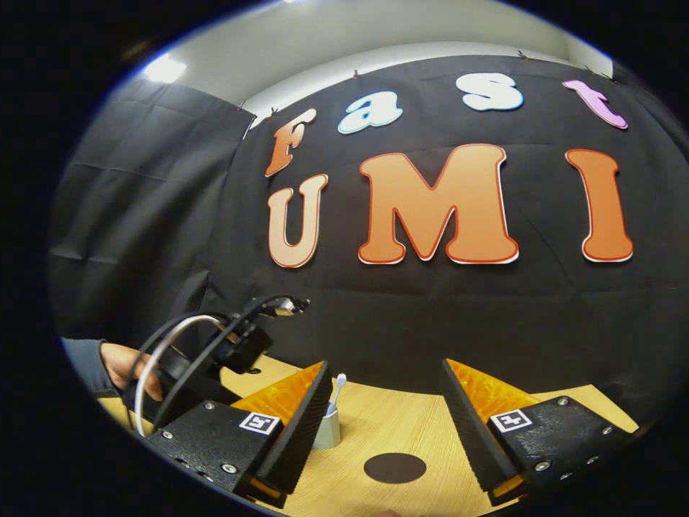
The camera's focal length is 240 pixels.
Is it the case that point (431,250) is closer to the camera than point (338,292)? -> yep
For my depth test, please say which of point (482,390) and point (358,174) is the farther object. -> Point (358,174) is the more distant one.
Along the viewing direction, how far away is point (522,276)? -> I'd estimate 0.339 m.
